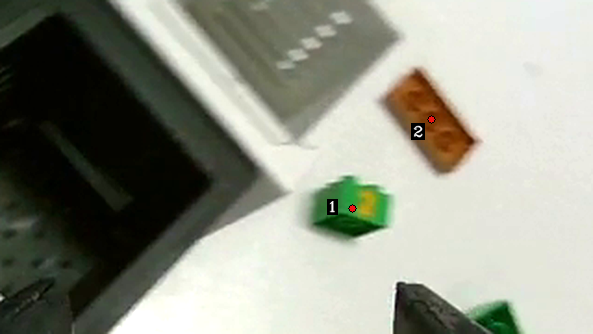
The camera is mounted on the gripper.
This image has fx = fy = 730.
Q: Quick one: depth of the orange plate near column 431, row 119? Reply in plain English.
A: In this image, the depth of the orange plate near column 431, row 119 is roughly 45.7 cm.
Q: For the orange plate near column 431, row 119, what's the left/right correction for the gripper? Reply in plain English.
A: Taken left-right from the claw, the orange plate near column 431, row 119 is located 11.4 cm right.
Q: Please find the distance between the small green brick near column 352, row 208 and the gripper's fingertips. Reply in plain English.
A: Distance from the claw tips to the small green brick near column 352, row 208 is estimated at 24.7 cm.
